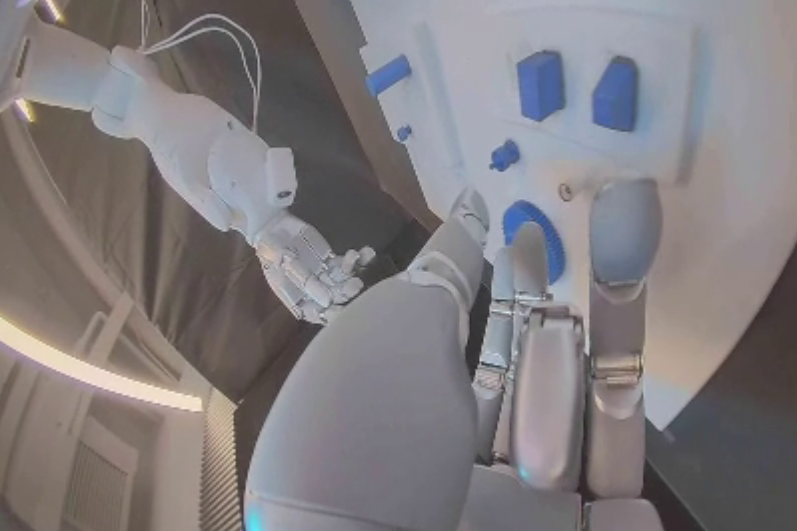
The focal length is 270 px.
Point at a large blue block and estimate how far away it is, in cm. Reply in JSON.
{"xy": [538, 74], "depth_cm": 9.5}
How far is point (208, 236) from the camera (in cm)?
85.4
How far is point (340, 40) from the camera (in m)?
0.345
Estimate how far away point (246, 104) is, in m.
0.701
